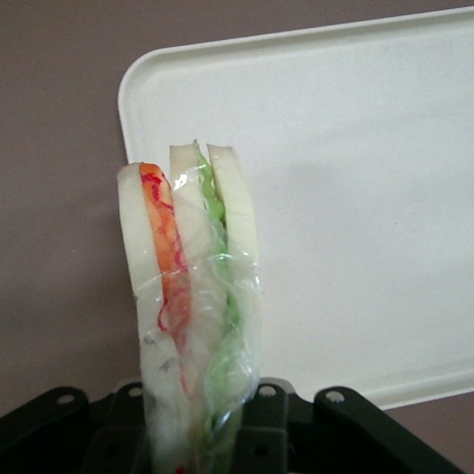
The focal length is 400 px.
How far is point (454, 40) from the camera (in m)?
0.277
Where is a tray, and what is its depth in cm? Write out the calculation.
Pixel: (397, 142)
Edge pixels: (337, 26), (389, 406)
Span in the image = sqrt((389 - 337)**2 + (406 - 26)**2) = 384 px
True span ~ 26.8 cm
Distance from the camera = focal length * true span / span in the image = 400 * 26.8 / 384 = 27.9 cm
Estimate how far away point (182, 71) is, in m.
0.261
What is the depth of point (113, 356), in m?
0.274
